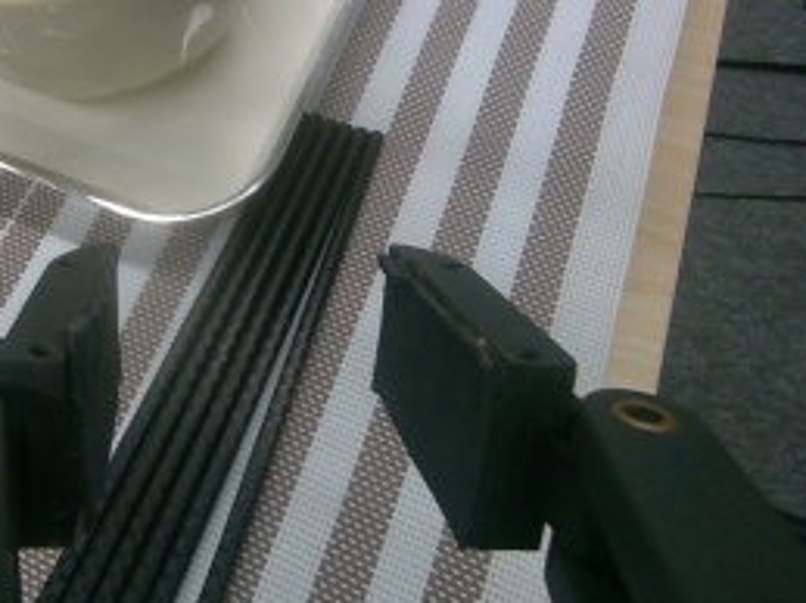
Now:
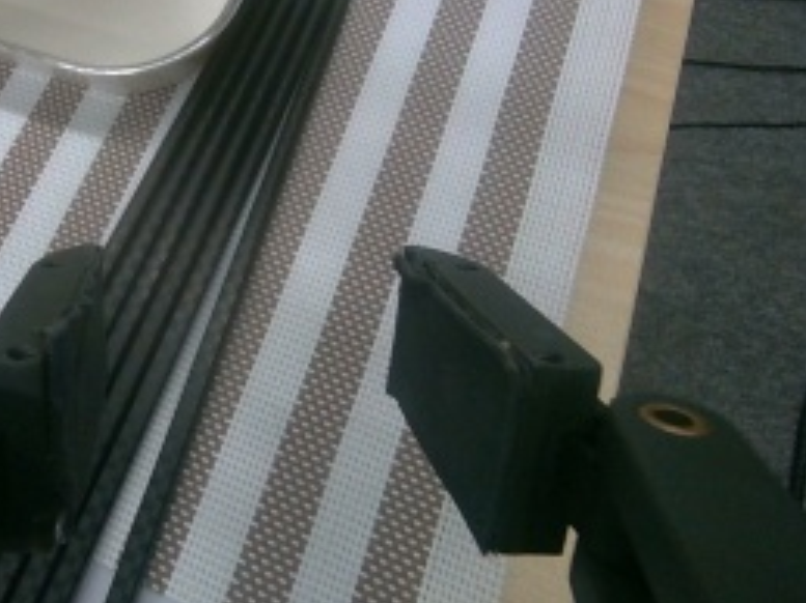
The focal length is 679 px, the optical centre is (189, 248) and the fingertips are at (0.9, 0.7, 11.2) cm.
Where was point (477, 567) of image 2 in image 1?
out of view
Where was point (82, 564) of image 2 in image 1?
out of view
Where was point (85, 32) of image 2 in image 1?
[133, 164]
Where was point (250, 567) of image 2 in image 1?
out of view
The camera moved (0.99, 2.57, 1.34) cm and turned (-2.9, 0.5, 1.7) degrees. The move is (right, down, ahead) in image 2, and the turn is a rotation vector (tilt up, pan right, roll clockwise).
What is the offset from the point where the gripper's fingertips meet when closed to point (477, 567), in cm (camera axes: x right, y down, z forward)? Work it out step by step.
Match in image 1: out of view, so can't triangulate
Estimated depth ≈ 13.2 cm
Right of the camera = (x − centre x) × depth ÷ focal length = (477 − 189) × 13.2 ÷ 679 = 5.6 cm
Down from the camera = (y − centre y) × depth ÷ focal length = (567 − 248) × 13.2 ÷ 679 = 6.2 cm
Offset = (right, down, depth) − fingertips = (5.6, 6.2, 13.2) − (0.9, 0.7, 11.2) = (4.7, 5.5, 2.0) cm
If I closed now, would that point be between the fingertips? no
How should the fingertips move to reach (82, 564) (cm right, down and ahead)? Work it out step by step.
Match in image 1: out of view, so can't triangulate
Estimated depth ≈ 13.5 cm
Right of the camera = (x − centre x) × depth ÷ focal length = (82 − 189) × 13.5 ÷ 679 = -2.1 cm
Down from the camera = (y − centre y) × depth ÷ focal length = (564 − 248) × 13.5 ÷ 679 = 6.3 cm
Offset = (right, down, depth) − fingertips = (-2.1, 6.3, 13.5) − (0.9, 0.7, 11.2) = (-3.0, 5.6, 2.3) cm
If I closed now, would that point be between the fingertips? no
